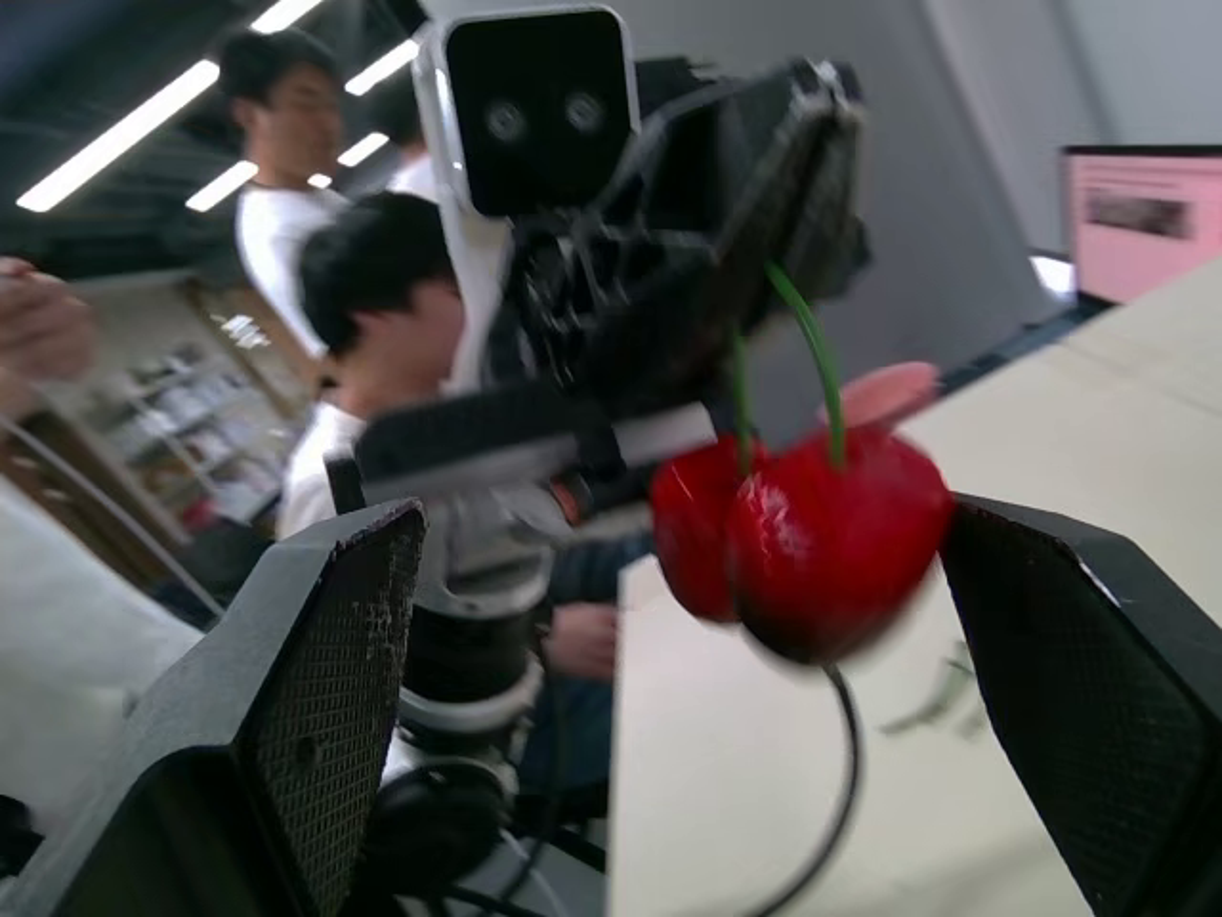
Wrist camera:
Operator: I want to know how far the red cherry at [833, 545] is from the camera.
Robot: Around 8.6 cm.
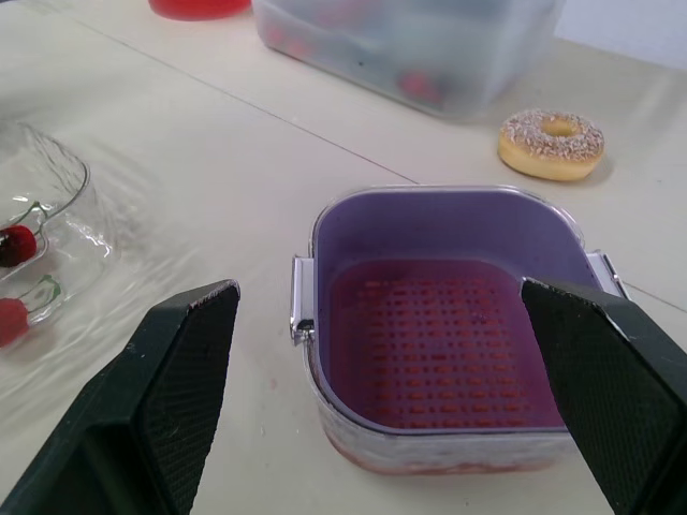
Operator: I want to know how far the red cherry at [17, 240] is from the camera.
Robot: Around 30.2 cm.
